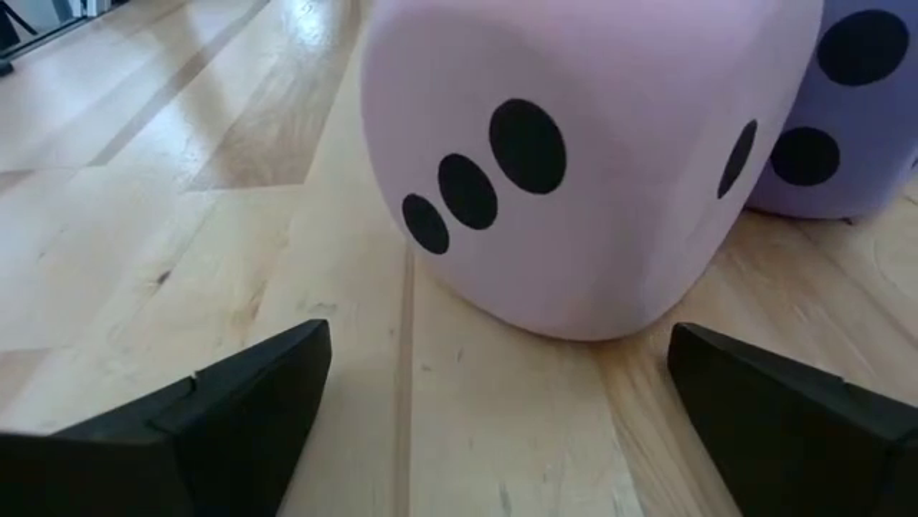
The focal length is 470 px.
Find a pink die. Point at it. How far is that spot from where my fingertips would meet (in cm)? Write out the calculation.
Where the fingertips would meet: pixel (504, 339), depth ≈ 10.9 cm
Pink die: pixel (575, 117), depth ≈ 6.9 cm
Forward = object depth - fingertip depth = 6.9 - 10.9 = -4.0 cm
Right of the fingertips ≈ 0.7 cm
Down from the fingertips ≈ -4.0 cm
Distance = sqrt(forward^2 + right^2 + down^2) = sqrt((-4.0)^2 + 0.7^2 + (-4.0)^2) = 5.7 cm
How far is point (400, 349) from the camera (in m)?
0.116
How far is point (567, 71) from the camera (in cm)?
6.6
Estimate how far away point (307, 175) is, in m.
0.180
